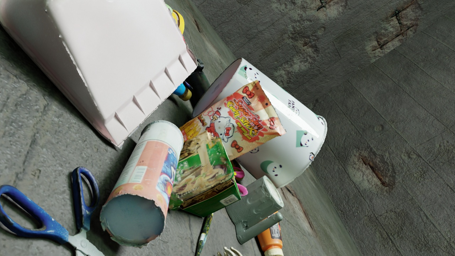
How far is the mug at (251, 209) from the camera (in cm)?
69.5
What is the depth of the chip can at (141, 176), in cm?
43.9
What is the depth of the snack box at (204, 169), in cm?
56.4
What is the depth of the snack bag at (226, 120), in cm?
64.4
